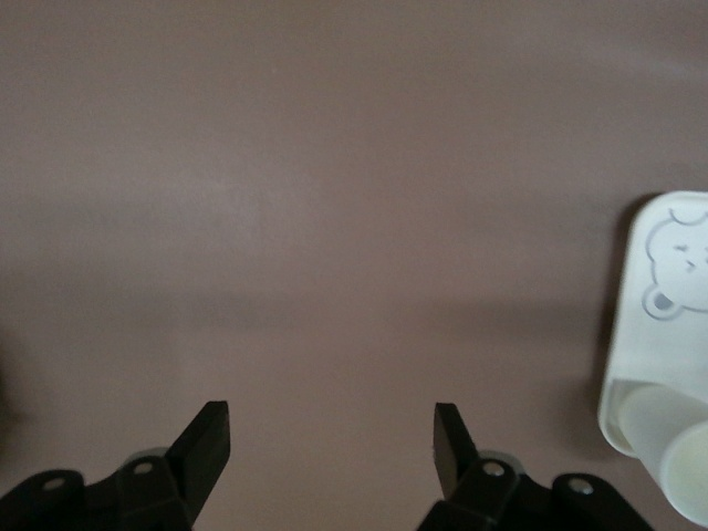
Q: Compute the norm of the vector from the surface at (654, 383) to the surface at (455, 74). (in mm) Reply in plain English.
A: The 3D distance between the surface at (654, 383) and the surface at (455, 74) comes to 306 millimetres.
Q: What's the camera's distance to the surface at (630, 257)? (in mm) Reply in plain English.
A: Seen from the camera, the surface at (630, 257) lies at a depth of 343 millimetres.
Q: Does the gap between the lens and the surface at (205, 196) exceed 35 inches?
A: no
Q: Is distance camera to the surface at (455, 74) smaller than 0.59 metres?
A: yes
